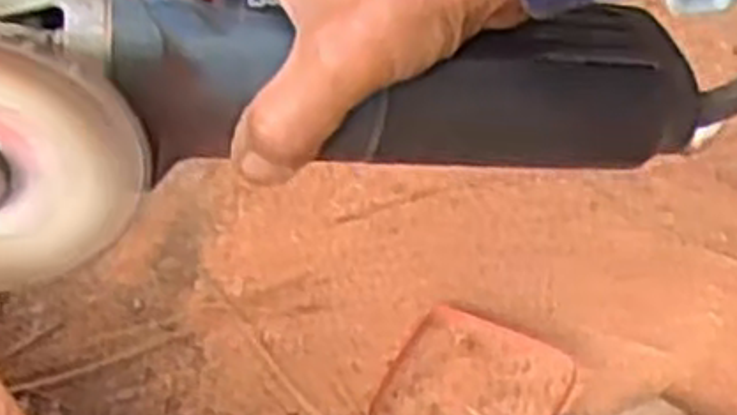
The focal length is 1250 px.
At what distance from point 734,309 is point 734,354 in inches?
0.89

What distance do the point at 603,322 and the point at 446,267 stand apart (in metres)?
0.075

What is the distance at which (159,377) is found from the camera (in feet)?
1.781

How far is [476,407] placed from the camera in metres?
0.520

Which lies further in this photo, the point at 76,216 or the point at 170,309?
the point at 170,309

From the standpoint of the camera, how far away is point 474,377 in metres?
0.526

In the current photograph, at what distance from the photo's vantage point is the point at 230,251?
581 millimetres

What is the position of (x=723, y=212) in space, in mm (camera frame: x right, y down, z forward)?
(159, 2, 556)

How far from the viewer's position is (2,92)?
0.340 m

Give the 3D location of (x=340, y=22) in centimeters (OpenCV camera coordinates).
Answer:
(-0.8, -5.4, 36.2)

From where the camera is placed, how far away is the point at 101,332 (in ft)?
1.831

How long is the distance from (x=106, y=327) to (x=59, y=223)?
19.3 centimetres

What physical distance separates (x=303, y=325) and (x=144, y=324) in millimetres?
72

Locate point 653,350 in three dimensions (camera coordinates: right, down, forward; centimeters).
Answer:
(11.9, 6.0, 51.8)

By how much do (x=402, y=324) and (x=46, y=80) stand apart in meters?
0.243

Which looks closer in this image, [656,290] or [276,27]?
[276,27]

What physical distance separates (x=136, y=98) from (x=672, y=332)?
26.1cm

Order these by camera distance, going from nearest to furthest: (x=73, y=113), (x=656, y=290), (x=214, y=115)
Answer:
(x=73, y=113)
(x=214, y=115)
(x=656, y=290)

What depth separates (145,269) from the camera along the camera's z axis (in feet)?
1.896

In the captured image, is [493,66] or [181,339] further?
[181,339]

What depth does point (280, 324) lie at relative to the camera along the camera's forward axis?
1.818 ft

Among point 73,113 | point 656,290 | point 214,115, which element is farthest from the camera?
point 656,290

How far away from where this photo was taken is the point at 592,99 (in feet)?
1.358
